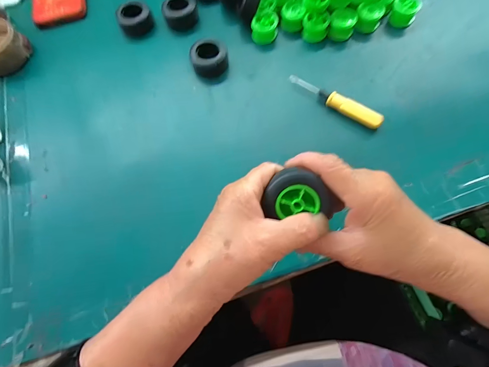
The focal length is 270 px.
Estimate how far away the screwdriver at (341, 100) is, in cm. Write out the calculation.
Edge pixels: (289, 77), (381, 124)
True size across the line of sight ≈ 12.5 cm
Size in pixels = √((381 - 289)² + (124 - 77)²) = 103 px
Distance from the camera = focal length · true size / size in pixels = 270 · 12.5 / 103 = 32.8 cm
